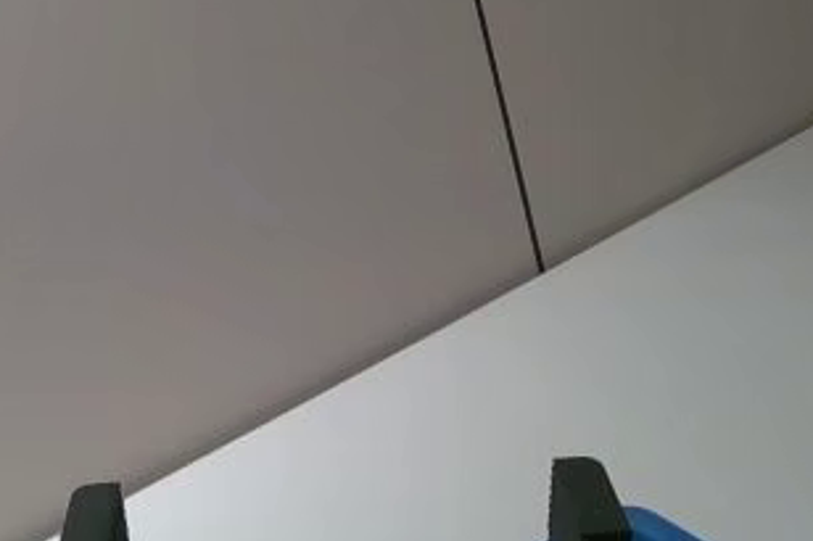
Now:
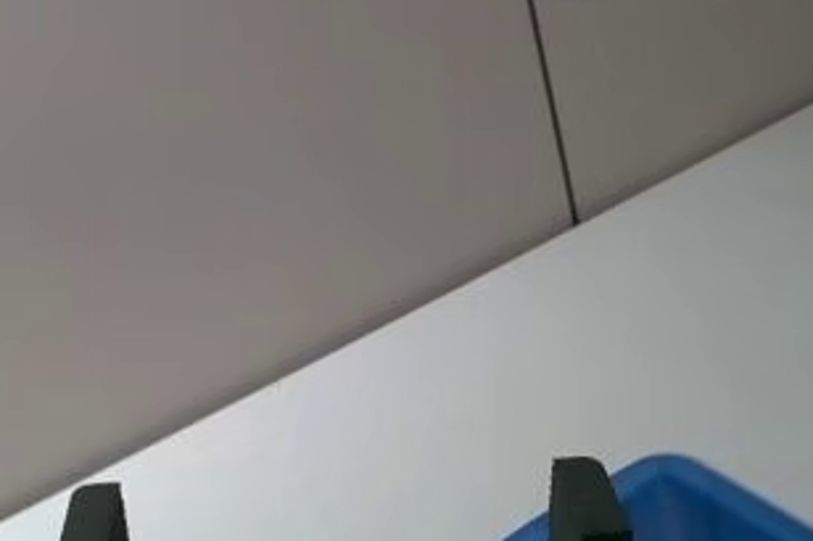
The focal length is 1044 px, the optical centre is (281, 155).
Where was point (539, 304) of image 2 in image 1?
[508, 351]
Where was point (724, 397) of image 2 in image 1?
[689, 443]
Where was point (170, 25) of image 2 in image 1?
[137, 80]
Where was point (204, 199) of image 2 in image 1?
[173, 251]
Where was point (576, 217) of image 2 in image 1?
[542, 264]
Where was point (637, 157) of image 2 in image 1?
[603, 202]
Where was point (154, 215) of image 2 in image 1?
[122, 268]
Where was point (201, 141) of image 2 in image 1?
[169, 194]
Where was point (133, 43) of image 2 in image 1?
[100, 98]
